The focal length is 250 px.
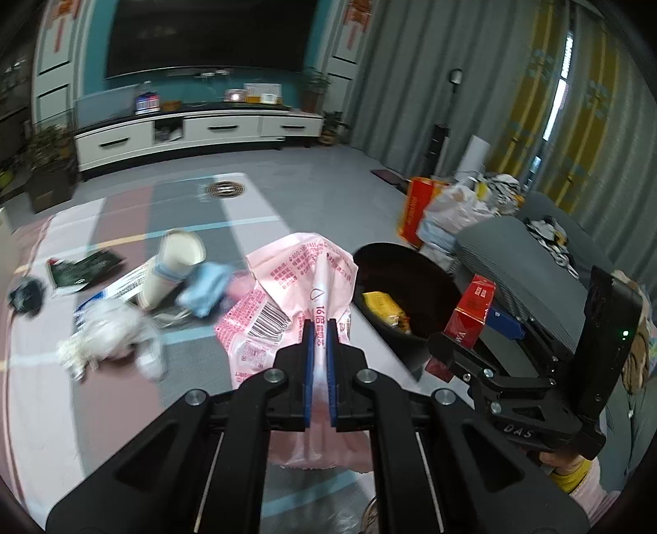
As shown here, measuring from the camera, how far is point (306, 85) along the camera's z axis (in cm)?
188.6

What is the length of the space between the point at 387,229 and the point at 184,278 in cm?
126.1

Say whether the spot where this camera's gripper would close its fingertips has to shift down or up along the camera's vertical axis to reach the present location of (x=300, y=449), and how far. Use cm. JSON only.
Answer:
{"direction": "down", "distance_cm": 5.0}

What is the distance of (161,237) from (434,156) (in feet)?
6.052

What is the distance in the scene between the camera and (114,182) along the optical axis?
3.928 ft

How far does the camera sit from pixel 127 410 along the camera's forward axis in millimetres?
168

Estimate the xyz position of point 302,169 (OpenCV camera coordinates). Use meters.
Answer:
(-0.121, -0.708, 1.785)

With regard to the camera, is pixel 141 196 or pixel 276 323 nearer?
pixel 276 323

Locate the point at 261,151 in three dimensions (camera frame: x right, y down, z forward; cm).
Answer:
(-46.6, -92.6, 190.2)

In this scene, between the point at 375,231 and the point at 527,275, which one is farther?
the point at 375,231

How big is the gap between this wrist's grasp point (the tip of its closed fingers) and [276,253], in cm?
5.5

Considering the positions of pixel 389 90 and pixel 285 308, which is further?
pixel 389 90

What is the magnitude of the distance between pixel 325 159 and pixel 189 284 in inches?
79.56

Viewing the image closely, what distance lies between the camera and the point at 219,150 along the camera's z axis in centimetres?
171.3

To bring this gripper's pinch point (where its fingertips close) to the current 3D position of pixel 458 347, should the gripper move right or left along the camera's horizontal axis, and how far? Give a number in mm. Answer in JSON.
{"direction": "right", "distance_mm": 89}

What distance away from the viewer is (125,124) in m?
1.100

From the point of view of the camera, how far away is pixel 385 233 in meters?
1.340

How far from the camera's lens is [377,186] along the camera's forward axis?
1.855m

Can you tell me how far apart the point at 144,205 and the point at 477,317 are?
55.3 cm

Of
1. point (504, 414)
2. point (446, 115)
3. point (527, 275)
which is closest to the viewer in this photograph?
point (504, 414)

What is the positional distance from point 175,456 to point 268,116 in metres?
2.110

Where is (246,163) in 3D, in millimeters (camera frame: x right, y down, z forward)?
(-516, -723, 1666)

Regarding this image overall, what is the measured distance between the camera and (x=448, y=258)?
1033 mm

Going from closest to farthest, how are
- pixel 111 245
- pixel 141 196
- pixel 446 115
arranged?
pixel 111 245
pixel 141 196
pixel 446 115

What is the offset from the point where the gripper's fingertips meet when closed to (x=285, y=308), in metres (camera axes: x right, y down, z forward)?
(-0.018, -0.010, 0.009)

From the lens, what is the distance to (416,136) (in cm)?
194.2

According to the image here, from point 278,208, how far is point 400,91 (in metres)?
1.753
